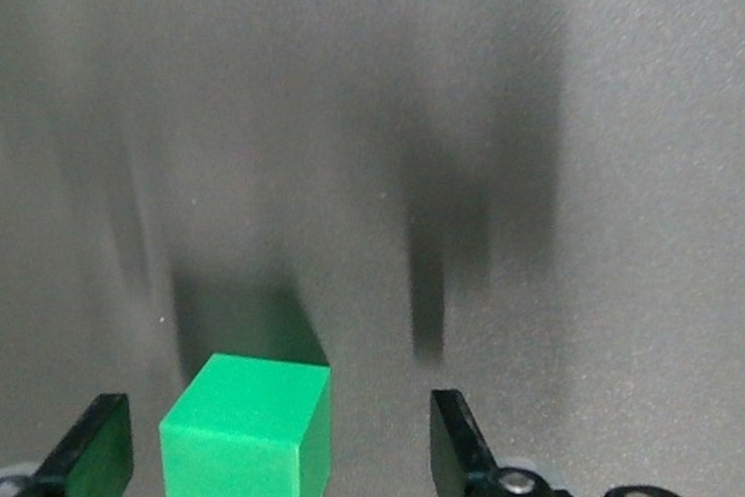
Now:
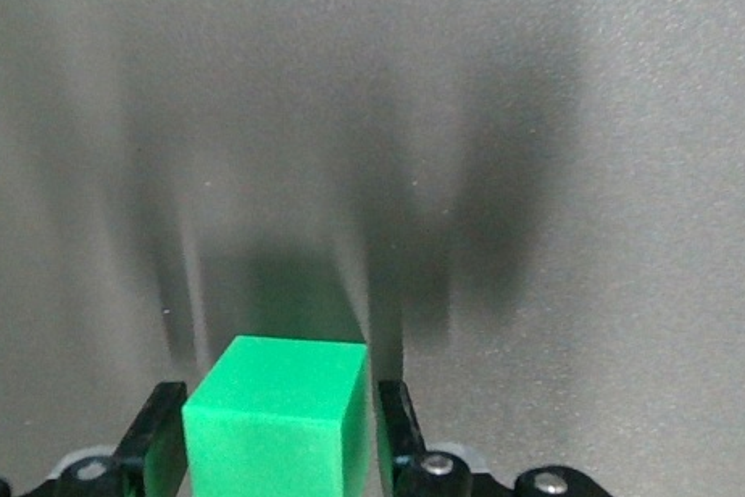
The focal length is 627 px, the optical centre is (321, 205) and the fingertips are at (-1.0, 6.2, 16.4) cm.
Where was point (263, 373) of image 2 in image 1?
[234, 392]
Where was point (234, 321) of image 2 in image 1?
[210, 339]
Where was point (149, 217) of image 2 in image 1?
[132, 238]
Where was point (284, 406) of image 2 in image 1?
[250, 425]
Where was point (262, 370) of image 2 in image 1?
[233, 389]
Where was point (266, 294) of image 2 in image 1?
[240, 313]
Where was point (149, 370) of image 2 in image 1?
[131, 383]
